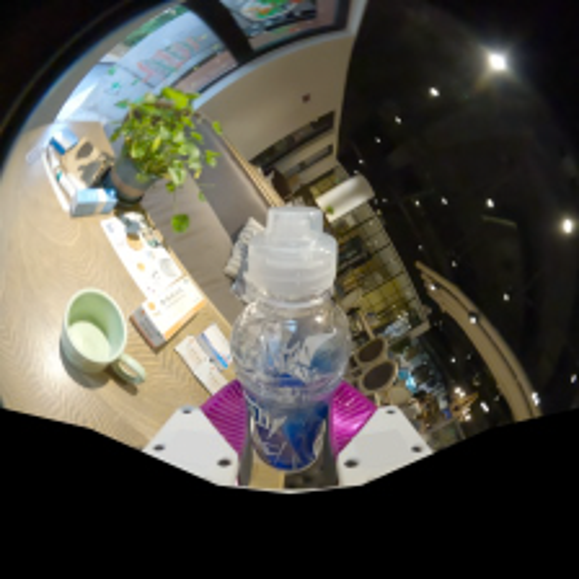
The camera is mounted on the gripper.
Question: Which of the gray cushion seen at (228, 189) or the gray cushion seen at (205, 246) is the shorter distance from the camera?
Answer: the gray cushion seen at (205, 246)

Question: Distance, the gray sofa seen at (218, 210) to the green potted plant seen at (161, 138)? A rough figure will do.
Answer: 1054mm

